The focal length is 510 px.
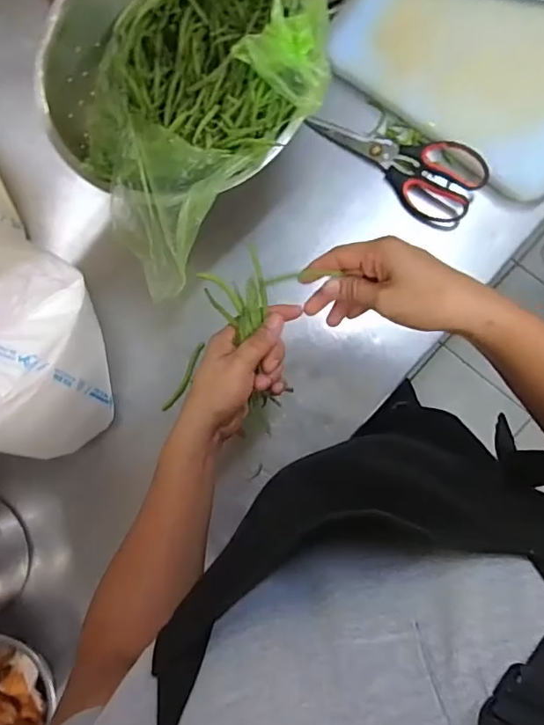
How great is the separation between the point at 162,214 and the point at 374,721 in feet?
1.622

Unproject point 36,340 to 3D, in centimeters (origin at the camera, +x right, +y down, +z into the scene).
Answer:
(-23.2, -2.2, 48.1)

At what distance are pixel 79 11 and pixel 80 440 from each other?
0.526 m

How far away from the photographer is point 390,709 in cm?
18.9

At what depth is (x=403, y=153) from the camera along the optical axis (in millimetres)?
658

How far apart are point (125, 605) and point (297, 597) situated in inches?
8.03

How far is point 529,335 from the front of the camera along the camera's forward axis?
39.6 centimetres

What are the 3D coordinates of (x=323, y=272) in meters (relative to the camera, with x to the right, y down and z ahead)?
(0.044, -0.081, 0.471)

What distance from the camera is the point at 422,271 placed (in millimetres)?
420

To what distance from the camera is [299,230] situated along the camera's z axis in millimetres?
709

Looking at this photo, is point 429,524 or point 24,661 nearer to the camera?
point 429,524

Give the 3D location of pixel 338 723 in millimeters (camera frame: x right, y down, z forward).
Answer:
(24, 136, 191)

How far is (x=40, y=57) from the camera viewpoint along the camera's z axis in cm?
58.3

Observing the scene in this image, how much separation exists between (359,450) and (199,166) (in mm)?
323

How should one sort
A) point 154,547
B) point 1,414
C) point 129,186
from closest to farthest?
point 154,547 → point 1,414 → point 129,186

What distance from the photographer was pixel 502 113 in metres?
0.614

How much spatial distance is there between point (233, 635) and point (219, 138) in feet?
1.534

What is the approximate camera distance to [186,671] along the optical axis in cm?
23.8

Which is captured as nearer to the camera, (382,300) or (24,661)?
(382,300)

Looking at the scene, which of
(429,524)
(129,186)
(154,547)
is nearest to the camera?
(429,524)

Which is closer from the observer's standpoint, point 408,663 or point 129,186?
point 408,663

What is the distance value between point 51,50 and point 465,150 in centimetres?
50.5

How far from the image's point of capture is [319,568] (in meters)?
0.292
